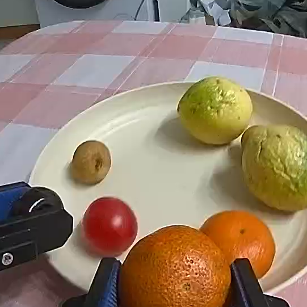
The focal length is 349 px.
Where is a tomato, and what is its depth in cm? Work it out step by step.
Pixel: (109, 225)
Edge pixels: (81, 227), (138, 227)
Apparent size = 138 - 81 = 57 px
Real size ≈ 3.1 cm
Depth = focal length × real size / apparent size = 349 × 3.1 / 57 = 19.0 cm
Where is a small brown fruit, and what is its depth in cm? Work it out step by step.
Pixel: (91, 161)
Edge pixels: (83, 185), (98, 140)
Apparent size = √((98 - 83)² + (185 - 140)²) = 47 px
Real size ≈ 3.1 cm
Depth = focal length × real size / apparent size = 349 × 3.1 / 47 = 23.0 cm
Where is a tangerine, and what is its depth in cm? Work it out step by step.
Pixel: (240, 241)
Edge pixels: (217, 213), (271, 267)
Apparent size = √((271 - 217)² + (267 - 213)²) = 76 px
Real size ≈ 3.8 cm
Depth = focal length × real size / apparent size = 349 × 3.8 / 76 = 17.4 cm
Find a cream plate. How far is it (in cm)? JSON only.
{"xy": [152, 178], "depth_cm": 23.6}
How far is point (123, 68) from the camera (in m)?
0.367
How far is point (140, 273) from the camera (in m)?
0.108
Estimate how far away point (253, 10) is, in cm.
141.0
